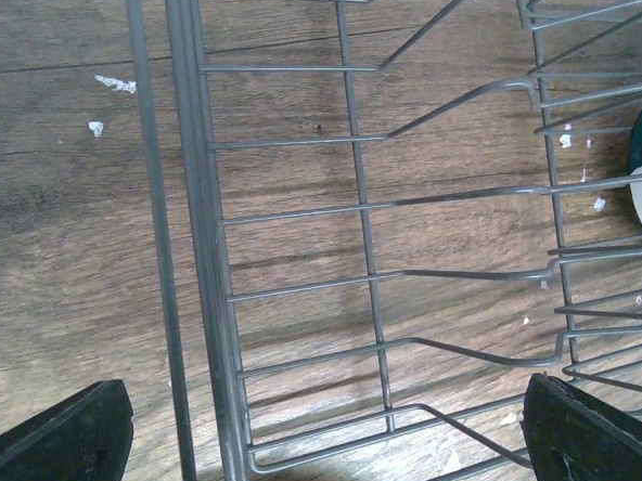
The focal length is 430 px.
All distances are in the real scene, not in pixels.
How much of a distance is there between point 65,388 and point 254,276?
0.083 meters

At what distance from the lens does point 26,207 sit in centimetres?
15.8

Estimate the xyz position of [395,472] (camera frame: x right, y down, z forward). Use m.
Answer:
(0.036, 0.112, 0.201)

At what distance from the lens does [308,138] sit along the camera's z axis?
0.193 meters

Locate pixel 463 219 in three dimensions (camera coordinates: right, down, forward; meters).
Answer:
(0.073, -0.011, 0.218)

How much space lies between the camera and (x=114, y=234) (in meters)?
0.167

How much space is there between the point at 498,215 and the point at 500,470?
0.446 feet

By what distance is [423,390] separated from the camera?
208 millimetres

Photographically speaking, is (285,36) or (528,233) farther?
(528,233)

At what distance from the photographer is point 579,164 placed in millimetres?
245

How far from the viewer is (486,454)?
0.217 metres

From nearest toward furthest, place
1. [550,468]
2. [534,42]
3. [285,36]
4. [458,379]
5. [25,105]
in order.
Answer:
[550,468]
[25,105]
[285,36]
[458,379]
[534,42]

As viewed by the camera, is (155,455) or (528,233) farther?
(528,233)

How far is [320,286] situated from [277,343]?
0.104 ft

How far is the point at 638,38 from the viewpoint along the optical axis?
26.3cm

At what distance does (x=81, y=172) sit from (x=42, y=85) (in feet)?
0.116

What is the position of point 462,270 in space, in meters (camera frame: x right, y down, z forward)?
(0.073, 0.015, 0.217)

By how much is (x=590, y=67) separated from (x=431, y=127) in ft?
0.392

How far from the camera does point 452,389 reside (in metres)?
0.212

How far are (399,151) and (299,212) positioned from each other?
0.197ft

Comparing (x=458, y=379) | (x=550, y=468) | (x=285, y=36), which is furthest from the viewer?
(x=458, y=379)

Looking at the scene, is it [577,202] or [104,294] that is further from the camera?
[577,202]

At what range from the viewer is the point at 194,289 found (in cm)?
17.5
